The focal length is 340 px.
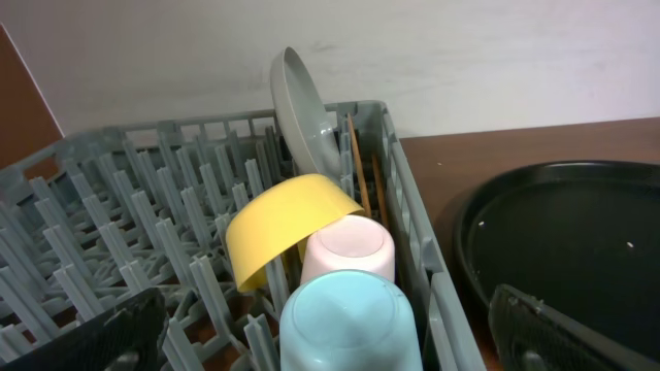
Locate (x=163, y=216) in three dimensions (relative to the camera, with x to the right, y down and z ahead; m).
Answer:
(-0.213, 0.039, 0.424)

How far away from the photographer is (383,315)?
13.0 cm

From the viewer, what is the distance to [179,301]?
1.014ft

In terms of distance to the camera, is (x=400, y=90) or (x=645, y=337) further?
(x=400, y=90)

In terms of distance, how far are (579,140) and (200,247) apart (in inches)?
22.86

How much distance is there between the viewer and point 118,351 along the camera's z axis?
0.07 m

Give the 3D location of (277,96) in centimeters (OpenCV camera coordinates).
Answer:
(-5.2, -8.8, 32.7)

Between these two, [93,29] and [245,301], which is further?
[93,29]

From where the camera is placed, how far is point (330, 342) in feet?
0.40

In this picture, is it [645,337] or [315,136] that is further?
[315,136]

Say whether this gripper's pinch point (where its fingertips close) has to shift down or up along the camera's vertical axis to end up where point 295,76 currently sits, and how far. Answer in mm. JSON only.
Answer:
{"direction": "up", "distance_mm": 167}

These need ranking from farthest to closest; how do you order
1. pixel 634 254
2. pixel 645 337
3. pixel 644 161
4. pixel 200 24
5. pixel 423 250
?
pixel 200 24 > pixel 644 161 > pixel 634 254 > pixel 645 337 > pixel 423 250

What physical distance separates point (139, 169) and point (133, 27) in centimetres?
24.4

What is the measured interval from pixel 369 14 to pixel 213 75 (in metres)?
0.28

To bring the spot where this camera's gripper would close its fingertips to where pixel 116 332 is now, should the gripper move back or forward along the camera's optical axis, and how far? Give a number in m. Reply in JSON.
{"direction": "back", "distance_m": 0.022}

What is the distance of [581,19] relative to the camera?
509 mm

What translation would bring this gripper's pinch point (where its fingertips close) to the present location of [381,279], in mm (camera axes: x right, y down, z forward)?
(22, 6, 49)

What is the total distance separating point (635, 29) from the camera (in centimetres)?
51.2

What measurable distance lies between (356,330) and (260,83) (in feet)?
1.74

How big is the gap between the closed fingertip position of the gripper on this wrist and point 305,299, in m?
0.04

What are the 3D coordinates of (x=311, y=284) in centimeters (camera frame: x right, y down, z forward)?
(-0.8, 4.1, 14.1)

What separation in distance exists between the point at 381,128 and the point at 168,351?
38.4 cm

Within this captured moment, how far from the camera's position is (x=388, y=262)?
19.8 cm

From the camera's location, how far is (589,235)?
0.34 metres

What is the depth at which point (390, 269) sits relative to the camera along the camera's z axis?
20.1 cm

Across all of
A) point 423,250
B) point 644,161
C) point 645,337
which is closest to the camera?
point 423,250

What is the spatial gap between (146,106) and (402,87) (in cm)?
46.4
